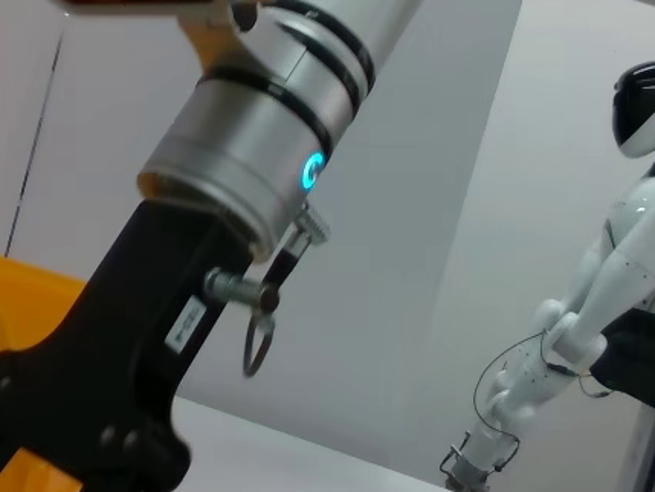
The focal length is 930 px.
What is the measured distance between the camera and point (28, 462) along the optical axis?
0.417 m

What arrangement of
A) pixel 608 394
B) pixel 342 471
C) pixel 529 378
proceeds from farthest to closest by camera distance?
pixel 608 394 > pixel 529 378 > pixel 342 471

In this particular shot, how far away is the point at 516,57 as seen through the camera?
7.794 feet

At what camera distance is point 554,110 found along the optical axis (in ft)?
7.758

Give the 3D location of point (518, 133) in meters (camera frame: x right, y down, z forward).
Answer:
(0.475, -0.281, 2.377)

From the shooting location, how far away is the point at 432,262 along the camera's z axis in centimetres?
81.8

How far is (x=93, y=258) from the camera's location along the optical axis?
83.8cm

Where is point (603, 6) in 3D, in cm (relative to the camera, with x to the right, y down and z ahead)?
(67.2, -58.5, 235.1)

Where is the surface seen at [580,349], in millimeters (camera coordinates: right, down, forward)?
(493, 202, 1867)

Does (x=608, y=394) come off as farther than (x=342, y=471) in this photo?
Yes

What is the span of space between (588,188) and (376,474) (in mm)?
1741

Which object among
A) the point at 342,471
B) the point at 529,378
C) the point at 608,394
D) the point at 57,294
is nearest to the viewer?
the point at 57,294

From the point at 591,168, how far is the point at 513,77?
297 millimetres

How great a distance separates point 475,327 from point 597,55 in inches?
28.90

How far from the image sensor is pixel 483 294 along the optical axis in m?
2.401

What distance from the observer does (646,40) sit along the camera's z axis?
2.347 m

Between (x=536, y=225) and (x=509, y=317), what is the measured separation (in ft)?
0.789

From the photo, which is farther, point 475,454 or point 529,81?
point 529,81

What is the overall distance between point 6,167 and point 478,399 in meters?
1.464

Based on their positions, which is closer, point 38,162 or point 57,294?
point 57,294

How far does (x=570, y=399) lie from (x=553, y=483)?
0.213 meters

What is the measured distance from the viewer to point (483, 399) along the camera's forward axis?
6.844ft

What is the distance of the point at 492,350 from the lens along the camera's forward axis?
7.883 ft
